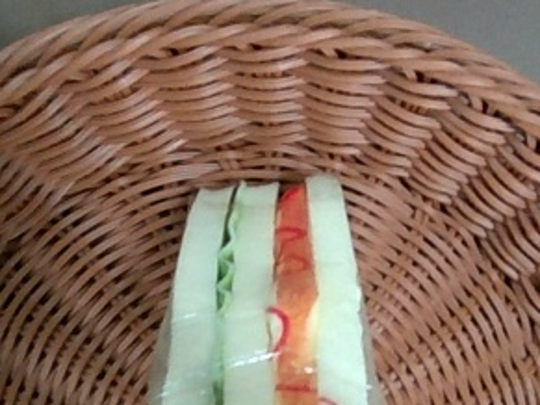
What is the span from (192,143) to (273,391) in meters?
0.104

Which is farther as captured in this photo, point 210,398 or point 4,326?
point 4,326

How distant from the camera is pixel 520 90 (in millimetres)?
210

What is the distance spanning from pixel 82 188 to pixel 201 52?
6.5 centimetres

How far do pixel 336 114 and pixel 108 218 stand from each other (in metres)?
0.083

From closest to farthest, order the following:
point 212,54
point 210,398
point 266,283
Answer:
point 210,398 < point 266,283 < point 212,54

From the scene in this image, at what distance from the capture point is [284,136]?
244 millimetres

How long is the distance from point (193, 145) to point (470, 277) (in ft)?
0.346

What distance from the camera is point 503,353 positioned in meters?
0.245

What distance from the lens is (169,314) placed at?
18.9 centimetres

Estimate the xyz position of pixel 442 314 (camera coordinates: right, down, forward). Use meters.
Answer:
(0.059, 0.039, 0.244)

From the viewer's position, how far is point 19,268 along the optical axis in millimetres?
240

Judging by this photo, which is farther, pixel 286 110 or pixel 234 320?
pixel 286 110

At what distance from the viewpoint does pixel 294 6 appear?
208 mm

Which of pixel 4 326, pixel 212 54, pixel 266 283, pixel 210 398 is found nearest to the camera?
pixel 210 398

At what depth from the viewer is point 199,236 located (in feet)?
0.689

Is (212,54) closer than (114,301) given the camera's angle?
Yes

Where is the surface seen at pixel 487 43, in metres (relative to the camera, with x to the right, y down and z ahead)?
(0.080, -0.058, 0.268)

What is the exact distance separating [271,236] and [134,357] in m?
0.070

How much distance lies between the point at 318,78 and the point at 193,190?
0.190 ft

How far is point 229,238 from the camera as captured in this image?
0.680 ft

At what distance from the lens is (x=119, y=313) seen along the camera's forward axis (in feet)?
0.788

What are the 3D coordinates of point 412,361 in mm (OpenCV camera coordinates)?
(49, 54, 241)
